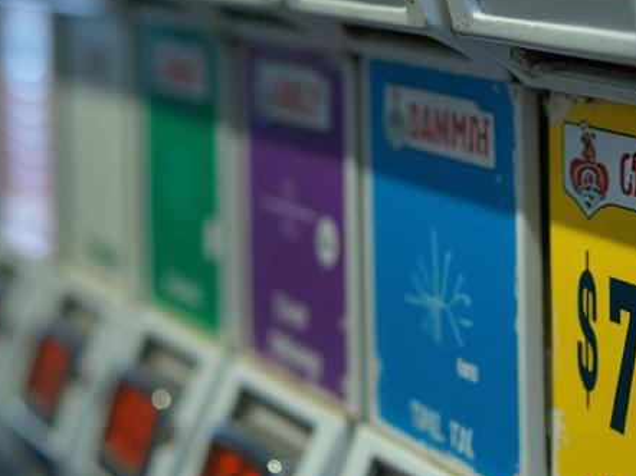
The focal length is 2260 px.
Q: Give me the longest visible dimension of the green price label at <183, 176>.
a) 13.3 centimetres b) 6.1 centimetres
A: b
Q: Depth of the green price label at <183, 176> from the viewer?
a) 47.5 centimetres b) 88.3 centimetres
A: a
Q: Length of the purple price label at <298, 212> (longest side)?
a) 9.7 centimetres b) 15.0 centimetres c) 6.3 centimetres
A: c
